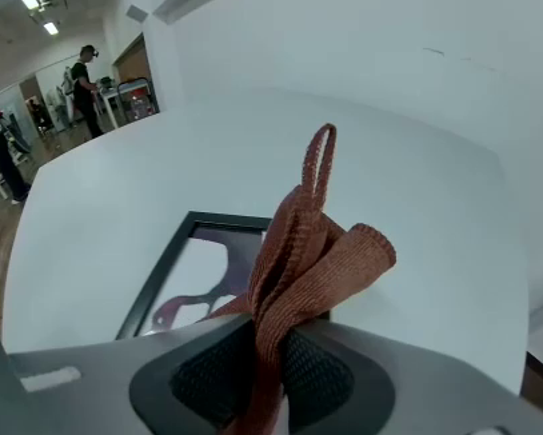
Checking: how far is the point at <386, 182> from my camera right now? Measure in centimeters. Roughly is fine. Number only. 27
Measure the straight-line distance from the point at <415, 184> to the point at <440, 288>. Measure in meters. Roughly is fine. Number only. 0.18
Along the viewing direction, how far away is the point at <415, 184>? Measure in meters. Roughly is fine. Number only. 0.27
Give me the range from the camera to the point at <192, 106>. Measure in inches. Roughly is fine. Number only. 26
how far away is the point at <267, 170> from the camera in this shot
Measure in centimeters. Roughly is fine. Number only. 30
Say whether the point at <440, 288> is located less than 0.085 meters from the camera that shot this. No.
